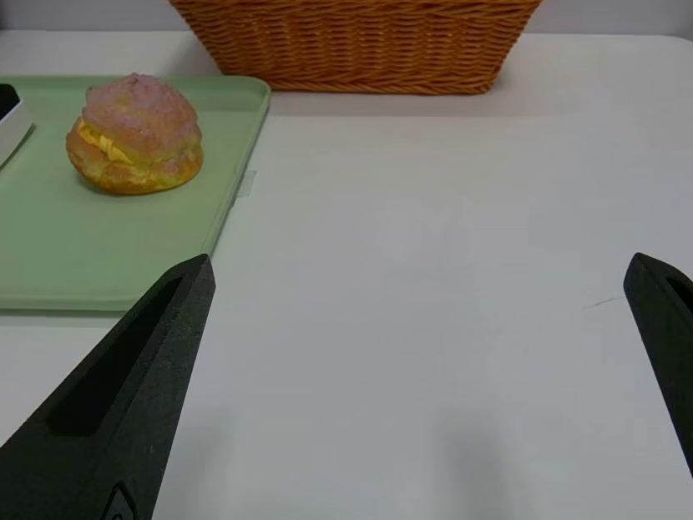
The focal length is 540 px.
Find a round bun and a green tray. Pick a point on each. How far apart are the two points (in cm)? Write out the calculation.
Round bun: at (134, 150), depth ≈ 31.6 cm
Green tray: at (42, 244), depth ≈ 30.0 cm
Difference in the image plane ≈ 7.2 cm
Depth difference = 31.6 − 30.0 = 1.6 cm
Distance = √(difference in the image plane² + depth difference²) = √(7.2² + 1.6²) = 7.4 cm
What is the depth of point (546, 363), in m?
0.239
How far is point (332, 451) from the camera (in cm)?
20.7
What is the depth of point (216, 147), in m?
0.382
